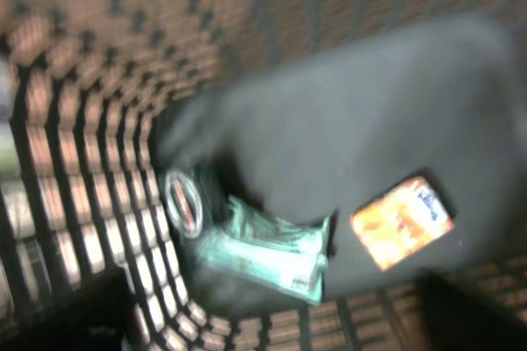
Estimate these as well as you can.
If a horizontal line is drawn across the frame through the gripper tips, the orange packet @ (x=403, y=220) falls above it.
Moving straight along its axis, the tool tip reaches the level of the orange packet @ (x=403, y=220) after 170 mm.
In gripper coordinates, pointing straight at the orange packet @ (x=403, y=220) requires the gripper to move down.
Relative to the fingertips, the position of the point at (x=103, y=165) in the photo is higher.
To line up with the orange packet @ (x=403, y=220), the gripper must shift right.
